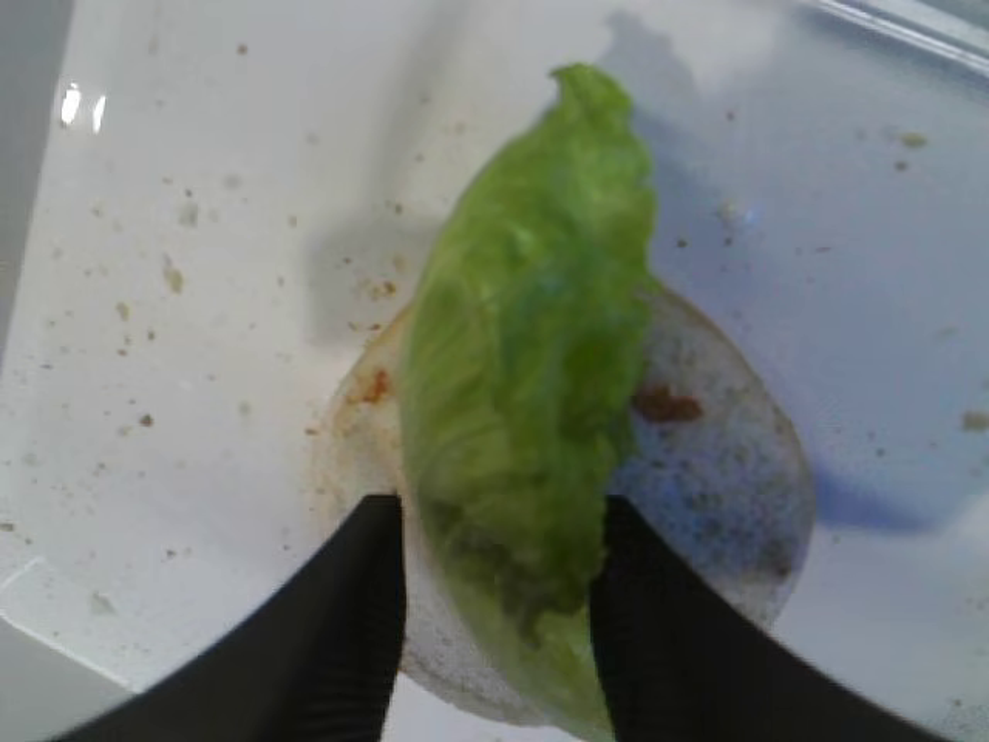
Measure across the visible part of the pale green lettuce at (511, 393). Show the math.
Real span ≈ 3.6 cm
Edge pixels: (398, 382), (628, 405)
Span in pixels = √((628 - 398)² + (405 - 382)²) = 231 px
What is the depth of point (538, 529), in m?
0.105
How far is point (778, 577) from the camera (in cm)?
13.2
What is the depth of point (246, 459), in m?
0.159
